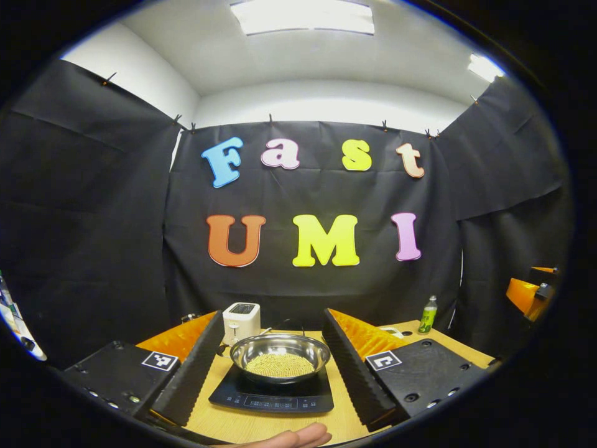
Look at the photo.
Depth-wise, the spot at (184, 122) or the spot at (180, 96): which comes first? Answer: the spot at (184, 122)
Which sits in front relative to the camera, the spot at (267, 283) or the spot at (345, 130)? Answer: the spot at (267, 283)
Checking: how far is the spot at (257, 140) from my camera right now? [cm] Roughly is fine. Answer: 117 cm
